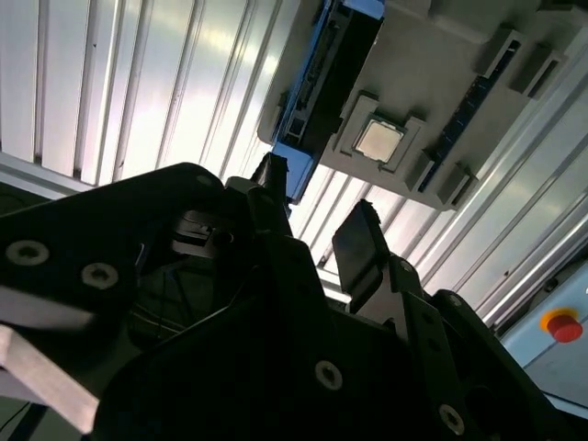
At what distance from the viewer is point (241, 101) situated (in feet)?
1.08

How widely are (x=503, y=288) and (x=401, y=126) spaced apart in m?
0.25

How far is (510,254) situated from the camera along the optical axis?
401 mm

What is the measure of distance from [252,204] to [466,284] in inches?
15.47

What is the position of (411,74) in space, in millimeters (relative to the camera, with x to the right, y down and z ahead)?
(99, -120, 302)

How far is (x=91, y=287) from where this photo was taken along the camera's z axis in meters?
0.06

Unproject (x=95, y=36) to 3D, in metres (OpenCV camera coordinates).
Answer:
(-0.169, -0.157, 0.309)

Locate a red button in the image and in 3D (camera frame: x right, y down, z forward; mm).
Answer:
(562,323), at (282, 110, 376)

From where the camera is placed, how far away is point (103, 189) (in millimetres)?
85

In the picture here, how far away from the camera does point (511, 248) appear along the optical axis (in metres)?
0.40

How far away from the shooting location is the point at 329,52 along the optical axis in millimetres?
163

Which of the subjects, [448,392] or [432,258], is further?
[432,258]

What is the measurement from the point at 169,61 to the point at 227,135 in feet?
0.26

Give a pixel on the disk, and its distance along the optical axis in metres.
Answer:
(331, 64), 0.165 metres

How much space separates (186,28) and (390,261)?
278 mm

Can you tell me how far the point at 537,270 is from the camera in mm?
410

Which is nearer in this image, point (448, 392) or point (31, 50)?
point (448, 392)

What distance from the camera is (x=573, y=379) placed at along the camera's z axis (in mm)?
450

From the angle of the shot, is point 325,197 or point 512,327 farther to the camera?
point 512,327
